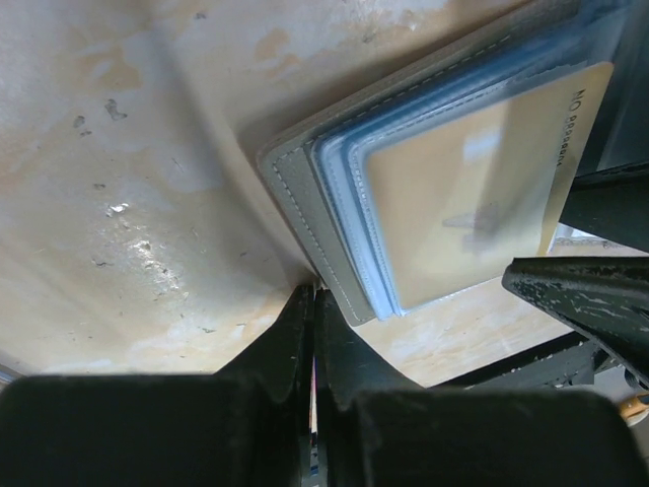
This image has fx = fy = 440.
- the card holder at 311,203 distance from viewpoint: 105 mm
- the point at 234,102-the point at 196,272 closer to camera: the point at 234,102
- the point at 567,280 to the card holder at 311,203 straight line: 66 mm
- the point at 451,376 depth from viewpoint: 296 mm
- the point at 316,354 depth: 90 mm
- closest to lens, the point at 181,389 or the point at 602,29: the point at 181,389
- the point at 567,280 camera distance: 109 mm
